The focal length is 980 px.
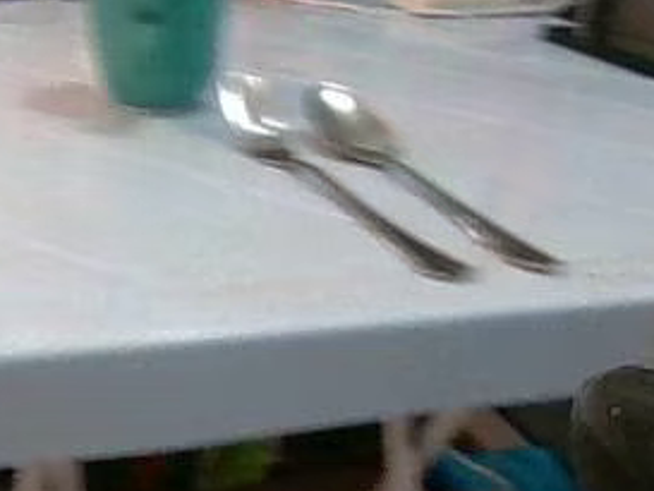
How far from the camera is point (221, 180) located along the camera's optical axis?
443mm

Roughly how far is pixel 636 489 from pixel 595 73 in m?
0.736

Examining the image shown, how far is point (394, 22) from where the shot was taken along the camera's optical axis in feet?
2.900

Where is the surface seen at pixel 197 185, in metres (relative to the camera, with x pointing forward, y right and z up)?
(0.433, -0.058, 0.026)

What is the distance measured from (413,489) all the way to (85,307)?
65.2 centimetres

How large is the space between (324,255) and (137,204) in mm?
85

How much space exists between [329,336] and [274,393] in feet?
0.086

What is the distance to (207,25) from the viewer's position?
51.5 centimetres

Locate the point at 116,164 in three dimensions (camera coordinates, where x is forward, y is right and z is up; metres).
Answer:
(0.450, -0.099, 0.038)

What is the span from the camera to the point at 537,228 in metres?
0.436

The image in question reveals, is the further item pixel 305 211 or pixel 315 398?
pixel 305 211

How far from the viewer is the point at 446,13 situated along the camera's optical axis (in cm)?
93.7

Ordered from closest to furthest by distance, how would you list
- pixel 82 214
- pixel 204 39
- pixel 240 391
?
pixel 240 391 → pixel 82 214 → pixel 204 39

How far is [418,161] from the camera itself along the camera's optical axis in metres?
0.507

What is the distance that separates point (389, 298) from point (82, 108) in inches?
10.13

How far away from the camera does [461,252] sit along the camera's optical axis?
397 millimetres

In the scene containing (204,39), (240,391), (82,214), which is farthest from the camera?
(204,39)

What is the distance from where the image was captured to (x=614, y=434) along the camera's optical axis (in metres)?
0.096

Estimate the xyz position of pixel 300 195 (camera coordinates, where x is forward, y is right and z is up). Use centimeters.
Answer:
(43.8, -1.3, 2.2)

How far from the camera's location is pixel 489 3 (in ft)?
3.151

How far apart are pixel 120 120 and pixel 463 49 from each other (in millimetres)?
382

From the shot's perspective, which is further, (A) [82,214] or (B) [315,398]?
(A) [82,214]
